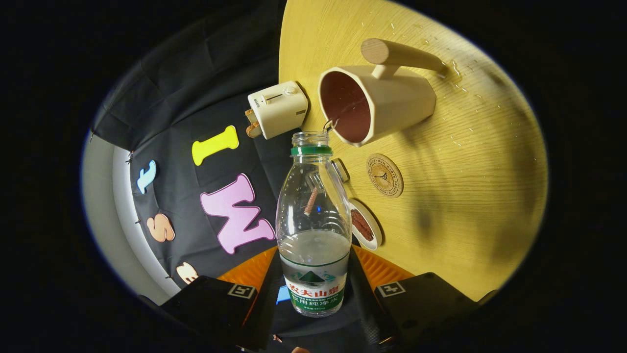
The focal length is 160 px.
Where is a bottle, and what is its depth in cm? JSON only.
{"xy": [314, 234], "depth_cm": 10.4}
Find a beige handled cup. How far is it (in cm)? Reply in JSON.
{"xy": [379, 97], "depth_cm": 8.7}
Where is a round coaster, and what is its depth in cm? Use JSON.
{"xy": [384, 173], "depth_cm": 28.1}
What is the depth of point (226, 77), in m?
0.598
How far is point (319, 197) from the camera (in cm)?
10.7
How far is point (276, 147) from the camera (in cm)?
71.3
